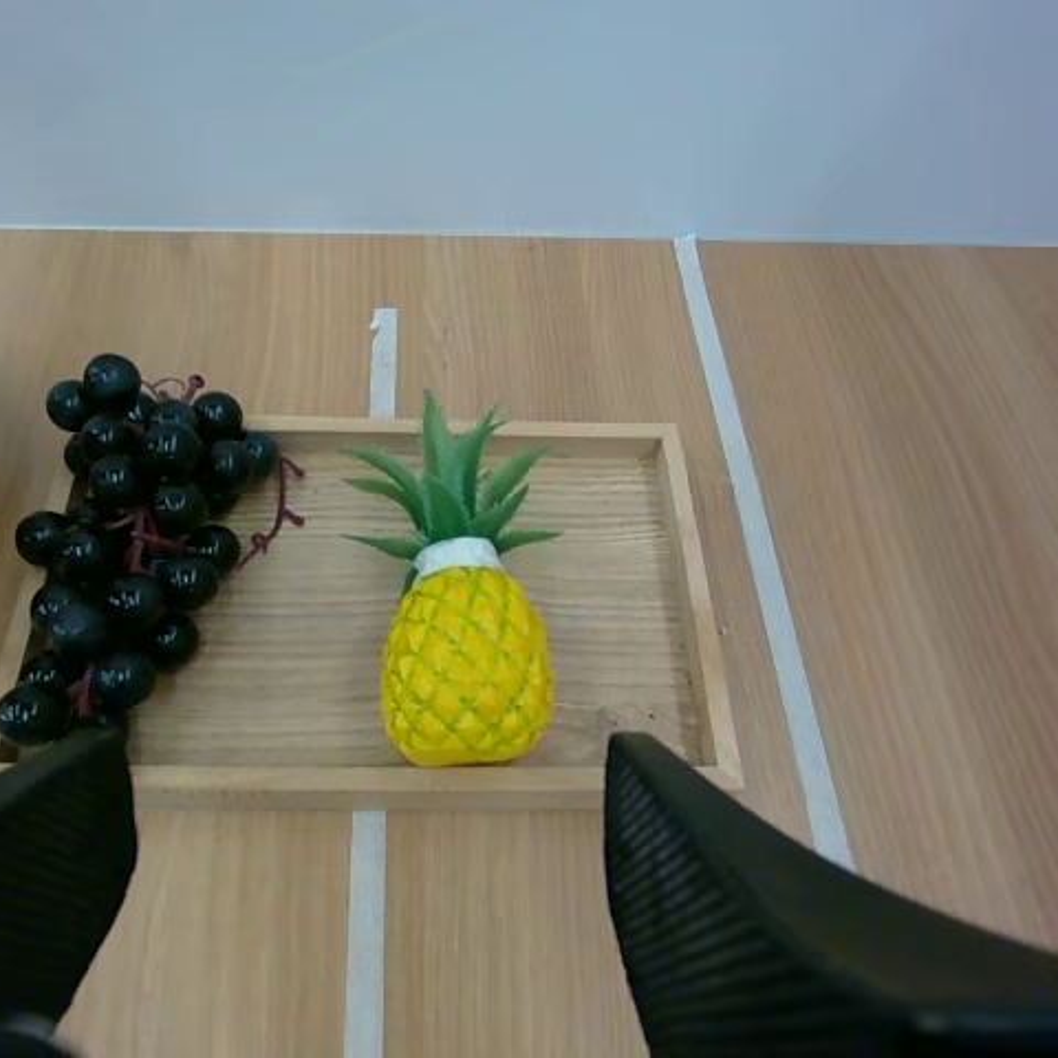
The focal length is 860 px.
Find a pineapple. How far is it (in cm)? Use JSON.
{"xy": [466, 684], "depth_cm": 26.5}
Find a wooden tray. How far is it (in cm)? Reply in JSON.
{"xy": [270, 726], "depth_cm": 31.2}
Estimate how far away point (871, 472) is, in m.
0.40
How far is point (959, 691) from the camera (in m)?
0.34
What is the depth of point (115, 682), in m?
0.28
